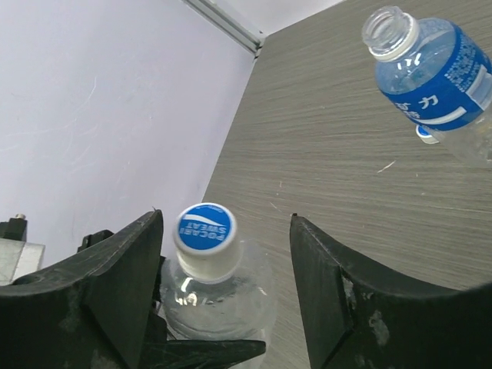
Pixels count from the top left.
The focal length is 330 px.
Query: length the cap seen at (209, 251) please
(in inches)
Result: 1.5 in
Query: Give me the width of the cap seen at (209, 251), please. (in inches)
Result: 1.0 in
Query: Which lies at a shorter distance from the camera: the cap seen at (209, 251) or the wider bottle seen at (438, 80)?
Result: the cap
